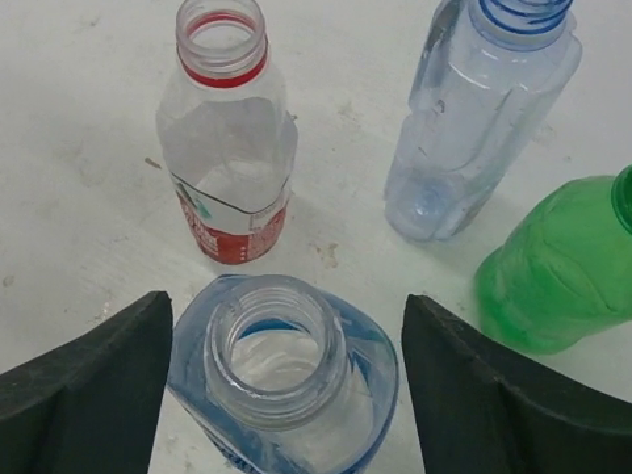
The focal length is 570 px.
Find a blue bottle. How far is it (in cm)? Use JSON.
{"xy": [501, 51], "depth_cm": 19.6}
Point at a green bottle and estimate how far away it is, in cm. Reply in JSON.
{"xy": [574, 276], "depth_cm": 22.1}
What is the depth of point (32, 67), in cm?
38.9
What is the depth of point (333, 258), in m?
0.34
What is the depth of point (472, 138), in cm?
23.1
